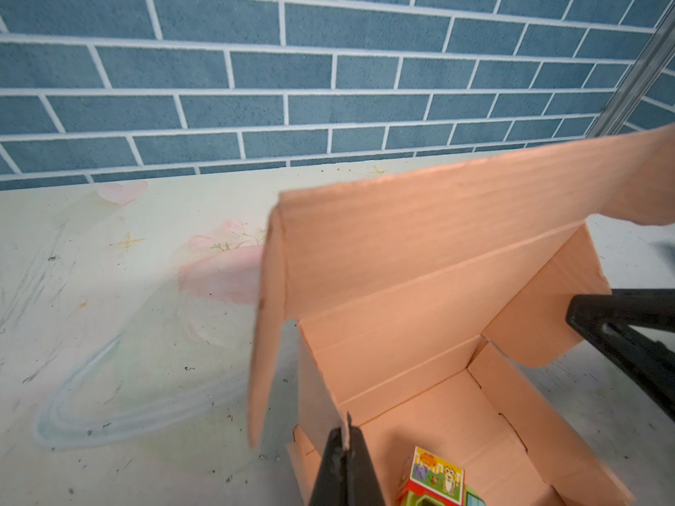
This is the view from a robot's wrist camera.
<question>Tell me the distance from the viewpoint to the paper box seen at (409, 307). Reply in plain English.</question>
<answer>The z-distance from the camera to the paper box seen at (409, 307) is 11.7 cm.</answer>
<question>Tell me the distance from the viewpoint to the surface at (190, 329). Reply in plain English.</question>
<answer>The z-distance from the camera to the surface at (190, 329) is 23.7 cm.</answer>
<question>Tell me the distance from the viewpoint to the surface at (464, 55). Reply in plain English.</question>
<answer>The z-distance from the camera to the surface at (464, 55) is 42.4 cm.</answer>
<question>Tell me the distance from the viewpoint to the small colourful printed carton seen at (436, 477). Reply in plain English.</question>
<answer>The z-distance from the camera to the small colourful printed carton seen at (436, 477) is 14.6 cm.</answer>
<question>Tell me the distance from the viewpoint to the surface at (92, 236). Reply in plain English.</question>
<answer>The z-distance from the camera to the surface at (92, 236) is 30.4 cm.</answer>
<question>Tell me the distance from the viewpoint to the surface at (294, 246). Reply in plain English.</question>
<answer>The z-distance from the camera to the surface at (294, 246) is 6.8 cm.</answer>
